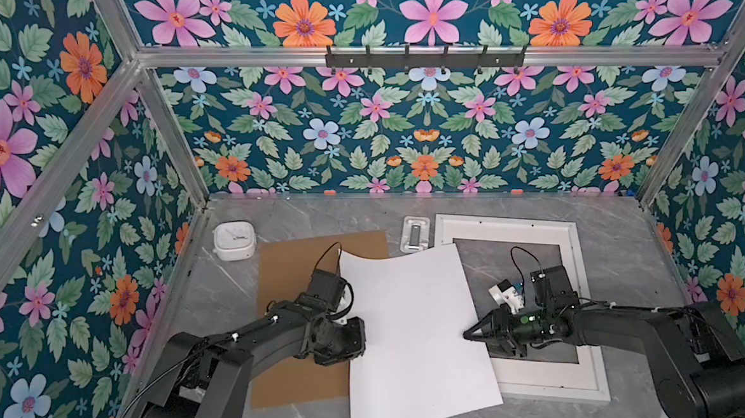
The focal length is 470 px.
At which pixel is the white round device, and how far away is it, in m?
(232, 240), 1.094 m
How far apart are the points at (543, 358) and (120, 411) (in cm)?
84.9
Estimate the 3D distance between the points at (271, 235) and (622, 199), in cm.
91.3
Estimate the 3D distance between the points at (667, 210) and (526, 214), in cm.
35.3
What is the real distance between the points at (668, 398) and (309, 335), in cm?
46.5
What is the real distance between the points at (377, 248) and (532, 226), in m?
0.380
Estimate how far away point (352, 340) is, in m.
0.834
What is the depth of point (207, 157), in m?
1.163
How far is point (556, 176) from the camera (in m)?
1.218
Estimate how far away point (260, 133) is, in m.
1.108
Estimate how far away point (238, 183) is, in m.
1.235
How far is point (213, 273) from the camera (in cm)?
108.1
